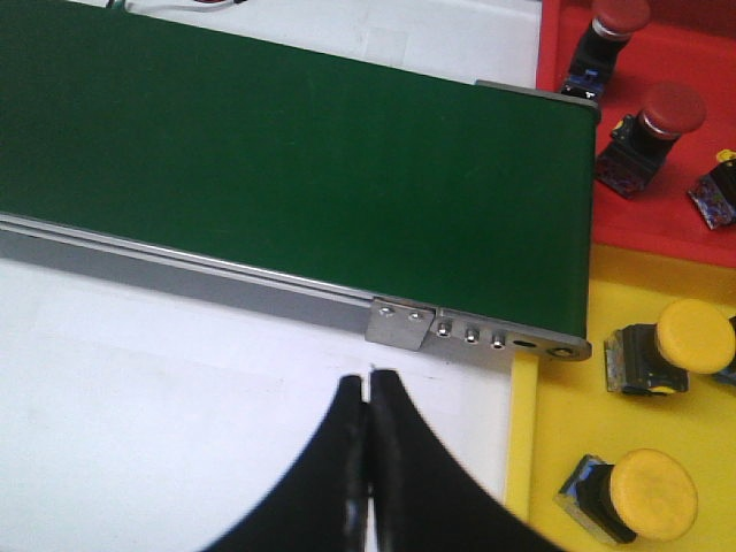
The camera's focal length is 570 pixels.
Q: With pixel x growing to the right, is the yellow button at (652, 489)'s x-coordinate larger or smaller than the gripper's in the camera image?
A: larger
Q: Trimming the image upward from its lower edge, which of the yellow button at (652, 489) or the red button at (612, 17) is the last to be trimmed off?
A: the red button
